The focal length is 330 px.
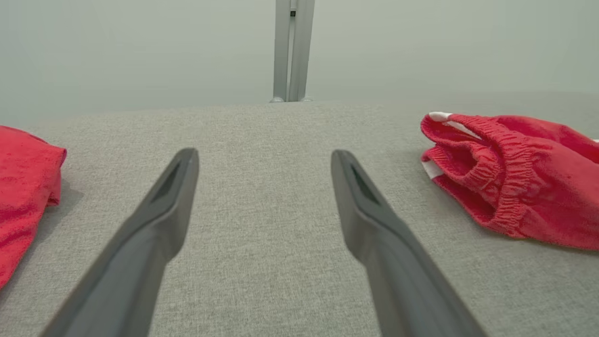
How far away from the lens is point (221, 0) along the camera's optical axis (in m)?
0.62

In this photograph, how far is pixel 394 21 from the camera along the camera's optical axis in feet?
2.40

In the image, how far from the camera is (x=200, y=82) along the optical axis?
27.81 inches

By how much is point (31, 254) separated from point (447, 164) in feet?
1.07

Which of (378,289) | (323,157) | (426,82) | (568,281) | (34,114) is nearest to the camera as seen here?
(378,289)

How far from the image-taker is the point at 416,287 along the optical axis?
6.9cm

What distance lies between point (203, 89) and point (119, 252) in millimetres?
708

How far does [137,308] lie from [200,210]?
20.7 cm

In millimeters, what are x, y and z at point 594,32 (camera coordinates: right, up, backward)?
(746, 344, -882)

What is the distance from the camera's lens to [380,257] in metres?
0.08

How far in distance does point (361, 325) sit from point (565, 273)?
15.8 centimetres

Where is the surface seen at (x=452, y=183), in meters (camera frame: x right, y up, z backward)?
(0.131, -0.012, -0.307)

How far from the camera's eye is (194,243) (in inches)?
9.32

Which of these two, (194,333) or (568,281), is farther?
(568,281)

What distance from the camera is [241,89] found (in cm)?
74.2

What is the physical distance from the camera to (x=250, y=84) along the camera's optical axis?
73.9 cm

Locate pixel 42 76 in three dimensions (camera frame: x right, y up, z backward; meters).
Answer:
(-0.538, 0.191, -0.608)

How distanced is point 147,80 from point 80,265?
0.56 m

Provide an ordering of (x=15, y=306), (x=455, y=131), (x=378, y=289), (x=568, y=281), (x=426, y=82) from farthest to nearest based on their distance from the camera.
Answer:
1. (x=426, y=82)
2. (x=455, y=131)
3. (x=568, y=281)
4. (x=15, y=306)
5. (x=378, y=289)

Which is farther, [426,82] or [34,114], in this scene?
[426,82]

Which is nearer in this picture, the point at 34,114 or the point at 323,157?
the point at 323,157

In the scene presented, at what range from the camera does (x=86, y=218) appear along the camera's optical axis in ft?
0.80

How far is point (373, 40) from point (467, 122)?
522 mm
